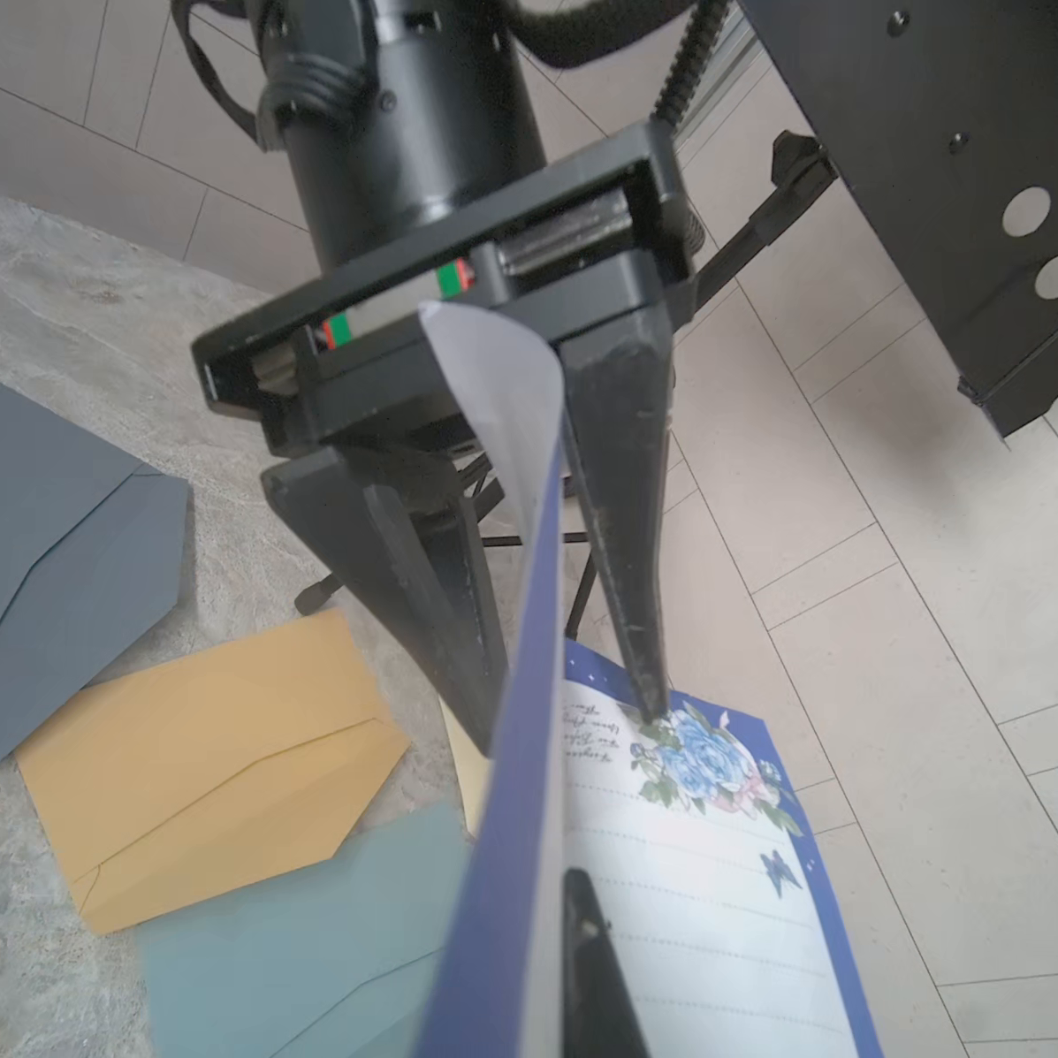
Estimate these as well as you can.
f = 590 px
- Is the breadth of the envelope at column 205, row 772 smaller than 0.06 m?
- No
